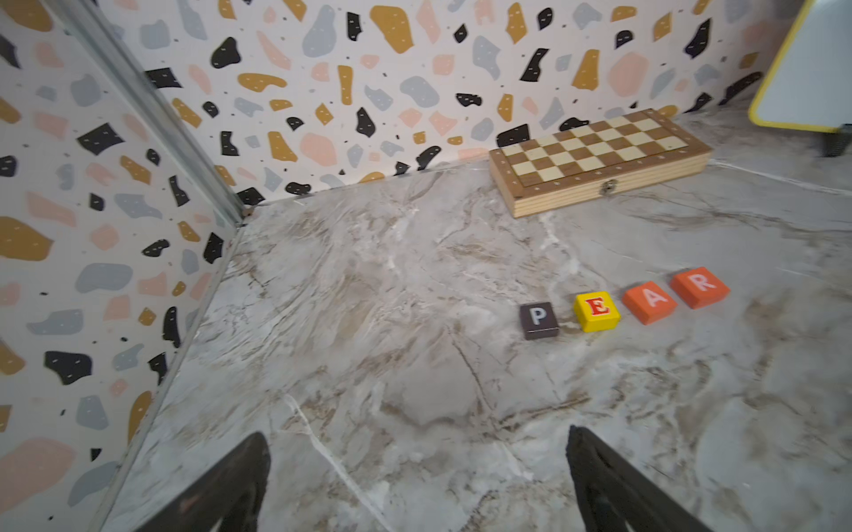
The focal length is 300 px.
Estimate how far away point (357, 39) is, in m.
0.41
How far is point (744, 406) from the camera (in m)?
0.23
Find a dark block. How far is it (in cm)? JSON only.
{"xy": [539, 324], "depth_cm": 28.2}
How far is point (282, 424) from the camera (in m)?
0.29
